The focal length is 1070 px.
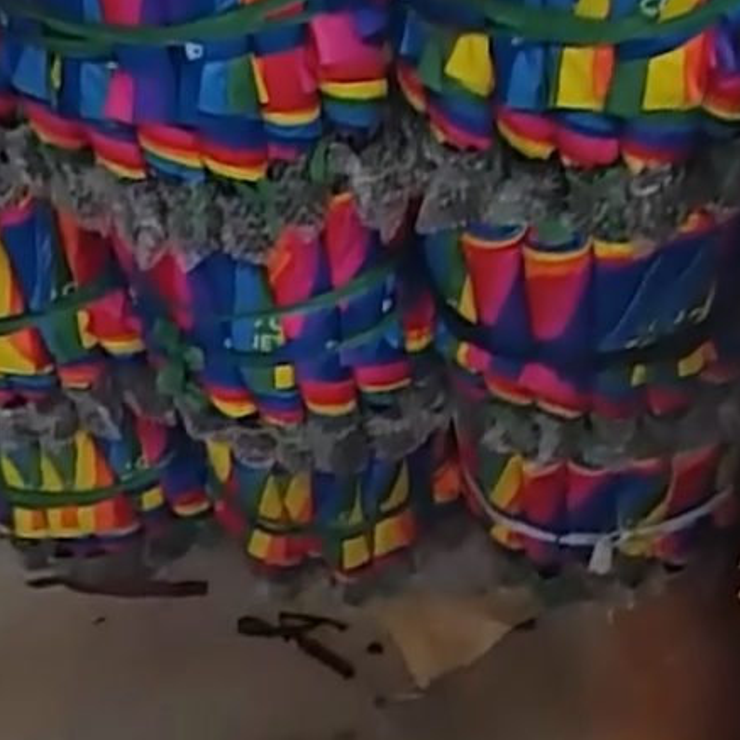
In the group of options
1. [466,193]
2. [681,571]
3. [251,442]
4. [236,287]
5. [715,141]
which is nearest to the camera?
[715,141]

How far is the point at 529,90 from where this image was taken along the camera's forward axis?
694 millimetres

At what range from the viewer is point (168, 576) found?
1.372 meters

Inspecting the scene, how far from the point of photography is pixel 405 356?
0.989 m

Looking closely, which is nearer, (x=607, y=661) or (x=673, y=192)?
(x=673, y=192)

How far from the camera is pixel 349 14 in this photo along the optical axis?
0.719m

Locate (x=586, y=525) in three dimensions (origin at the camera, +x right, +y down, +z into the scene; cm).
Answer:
(22.3, 16.0, 109.3)

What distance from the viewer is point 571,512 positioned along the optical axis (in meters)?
1.088

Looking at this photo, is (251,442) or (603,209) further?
(251,442)

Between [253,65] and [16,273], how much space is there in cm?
35.8

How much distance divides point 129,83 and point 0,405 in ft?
1.582

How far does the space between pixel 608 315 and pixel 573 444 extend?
0.659 feet

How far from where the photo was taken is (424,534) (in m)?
1.253

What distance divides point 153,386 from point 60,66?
42.5 cm

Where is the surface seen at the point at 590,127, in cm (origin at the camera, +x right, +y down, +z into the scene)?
(14.9, -16.4, 70.9)

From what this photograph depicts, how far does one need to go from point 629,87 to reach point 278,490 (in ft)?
1.954

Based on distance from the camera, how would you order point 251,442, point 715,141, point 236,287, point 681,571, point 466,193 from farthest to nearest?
1. point 681,571
2. point 251,442
3. point 236,287
4. point 466,193
5. point 715,141

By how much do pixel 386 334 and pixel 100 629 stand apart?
0.619 m

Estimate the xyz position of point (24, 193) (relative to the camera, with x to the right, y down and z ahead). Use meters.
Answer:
(-0.289, -0.149, 0.924)

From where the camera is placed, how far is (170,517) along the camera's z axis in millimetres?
1322

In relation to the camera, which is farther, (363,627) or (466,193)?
(363,627)

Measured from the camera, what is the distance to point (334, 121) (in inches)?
30.66

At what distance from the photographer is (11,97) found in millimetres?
866
